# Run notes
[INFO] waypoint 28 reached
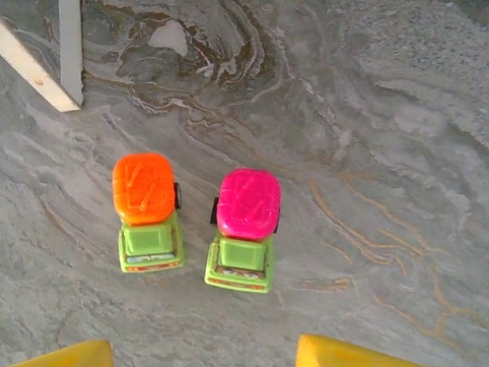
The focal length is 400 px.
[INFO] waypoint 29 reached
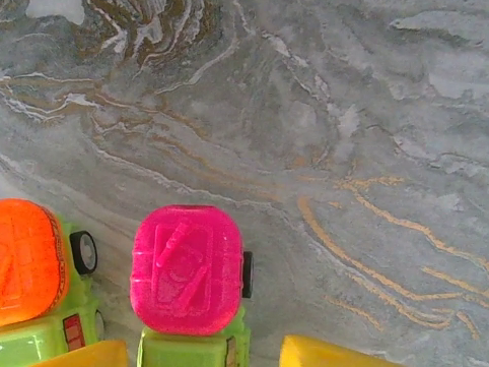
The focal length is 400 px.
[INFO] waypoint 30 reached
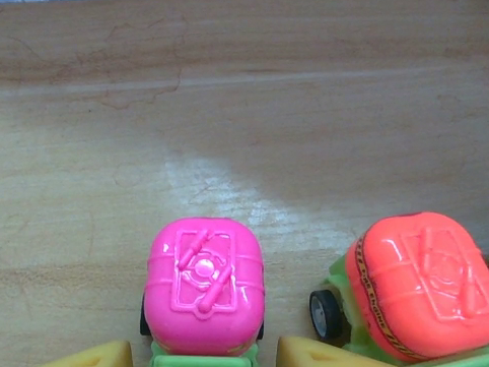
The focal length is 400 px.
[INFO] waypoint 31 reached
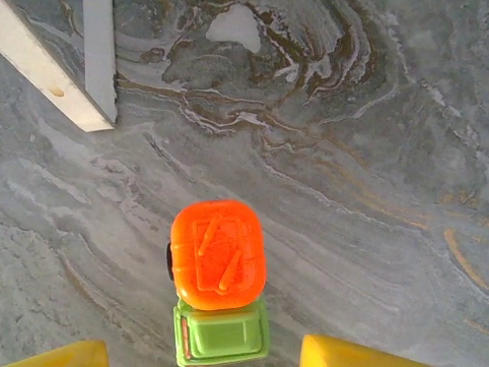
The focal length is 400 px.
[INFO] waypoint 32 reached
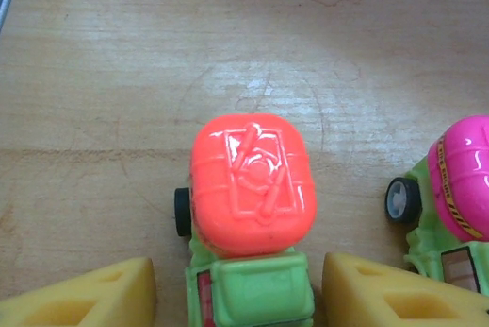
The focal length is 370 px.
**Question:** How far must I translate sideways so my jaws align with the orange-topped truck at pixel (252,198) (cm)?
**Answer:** Right: 0.2 centimeters.

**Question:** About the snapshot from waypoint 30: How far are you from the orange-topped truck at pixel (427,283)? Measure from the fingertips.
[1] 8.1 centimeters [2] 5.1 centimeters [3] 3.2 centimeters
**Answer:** 2

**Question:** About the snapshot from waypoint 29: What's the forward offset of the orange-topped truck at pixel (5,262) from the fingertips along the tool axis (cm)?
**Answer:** 0.6 centimeters.

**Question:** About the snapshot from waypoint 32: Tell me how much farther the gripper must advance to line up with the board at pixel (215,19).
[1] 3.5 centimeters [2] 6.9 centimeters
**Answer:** 2

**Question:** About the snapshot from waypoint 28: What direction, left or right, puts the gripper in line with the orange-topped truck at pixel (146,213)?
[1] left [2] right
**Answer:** 1

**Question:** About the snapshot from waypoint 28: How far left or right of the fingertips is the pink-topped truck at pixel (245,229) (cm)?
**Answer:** Right: 1.7 centimeters.

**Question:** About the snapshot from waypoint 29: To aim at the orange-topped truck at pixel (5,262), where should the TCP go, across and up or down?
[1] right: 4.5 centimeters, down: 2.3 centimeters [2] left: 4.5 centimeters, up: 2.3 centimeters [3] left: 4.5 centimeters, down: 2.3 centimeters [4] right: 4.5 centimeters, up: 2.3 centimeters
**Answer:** 2

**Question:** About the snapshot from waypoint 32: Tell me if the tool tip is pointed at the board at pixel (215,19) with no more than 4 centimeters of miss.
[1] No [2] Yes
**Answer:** 1

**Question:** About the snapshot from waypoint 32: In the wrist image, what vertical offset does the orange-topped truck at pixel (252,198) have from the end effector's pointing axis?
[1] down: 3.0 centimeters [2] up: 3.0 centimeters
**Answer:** 2

